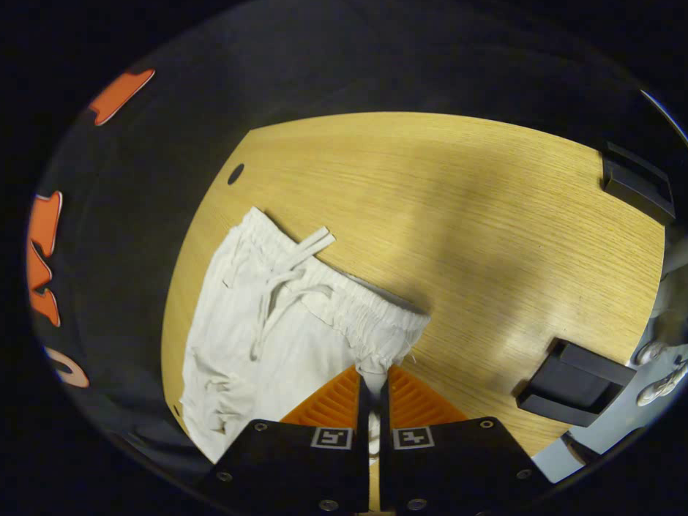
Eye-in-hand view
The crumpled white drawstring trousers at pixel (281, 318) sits 21.2 centimetres from the camera.
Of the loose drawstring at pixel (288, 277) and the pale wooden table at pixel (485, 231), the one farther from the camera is the loose drawstring.
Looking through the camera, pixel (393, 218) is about 19.3 centimetres away.
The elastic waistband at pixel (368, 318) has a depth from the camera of 16.1 centimetres.
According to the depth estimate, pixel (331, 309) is 18.4 centimetres from the camera.
